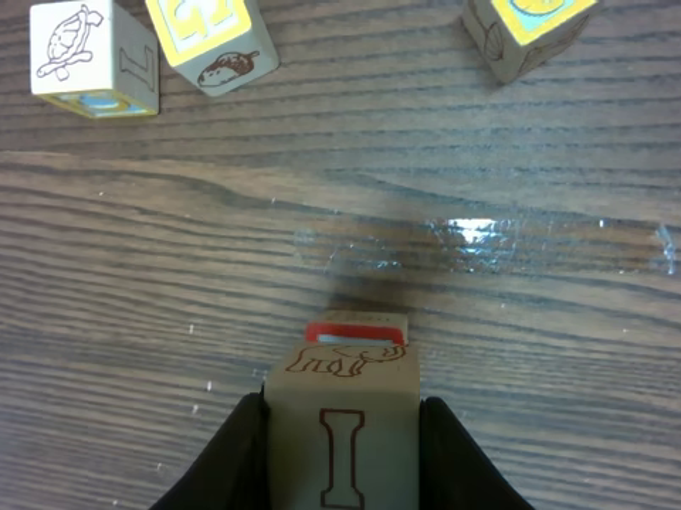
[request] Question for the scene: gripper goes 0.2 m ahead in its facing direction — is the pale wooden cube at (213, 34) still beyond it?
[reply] nope
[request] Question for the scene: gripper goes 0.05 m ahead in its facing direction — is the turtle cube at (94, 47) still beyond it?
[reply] yep
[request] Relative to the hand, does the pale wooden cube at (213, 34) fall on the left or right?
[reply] left
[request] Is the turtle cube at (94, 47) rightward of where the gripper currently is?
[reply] nope
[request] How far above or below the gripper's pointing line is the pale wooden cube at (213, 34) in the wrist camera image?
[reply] 0.074 m up
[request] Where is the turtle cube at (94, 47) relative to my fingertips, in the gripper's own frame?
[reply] 0.088 m left, 0.070 m up and 0.093 m forward
